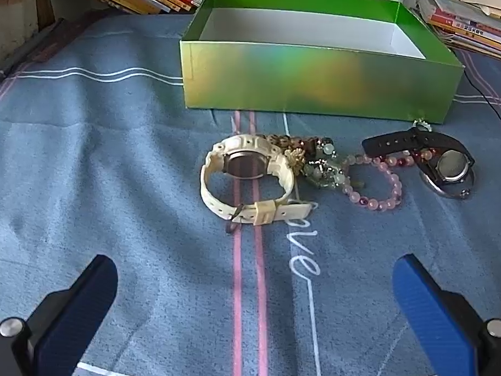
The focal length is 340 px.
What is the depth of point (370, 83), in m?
0.295
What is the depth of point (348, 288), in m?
0.194
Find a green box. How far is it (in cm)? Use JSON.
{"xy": [257, 46], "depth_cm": 27.6}
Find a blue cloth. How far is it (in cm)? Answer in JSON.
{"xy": [218, 359], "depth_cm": 16.0}
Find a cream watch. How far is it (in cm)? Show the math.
Location: (242, 155)
Edges: (225, 140), (268, 223)
Span in the image = √((268 - 225)² + (223 - 140)²) = 93 px
Actual span ≈ 6.5 cm
Depth = focal length × actual span / span in the image = 340 × 6.5 / 93 = 23.8 cm
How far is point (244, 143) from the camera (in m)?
0.232
